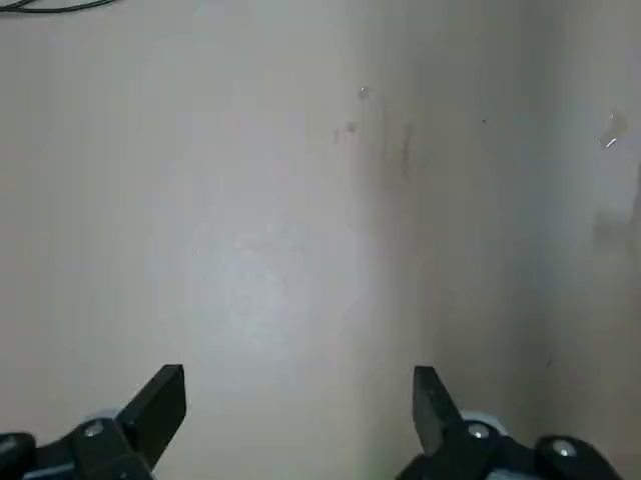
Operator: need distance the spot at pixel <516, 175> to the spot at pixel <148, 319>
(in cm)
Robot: Estimated: 58.8 cm.
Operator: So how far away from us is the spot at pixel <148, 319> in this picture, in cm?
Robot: Close to 59.5 cm.
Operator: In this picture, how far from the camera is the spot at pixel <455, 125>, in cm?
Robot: I'd say 54.7 cm.
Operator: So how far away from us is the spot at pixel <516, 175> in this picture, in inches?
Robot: Somewhere near 21.9 in.
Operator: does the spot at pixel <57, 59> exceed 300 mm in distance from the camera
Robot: yes
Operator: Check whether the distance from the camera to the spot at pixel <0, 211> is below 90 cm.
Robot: yes
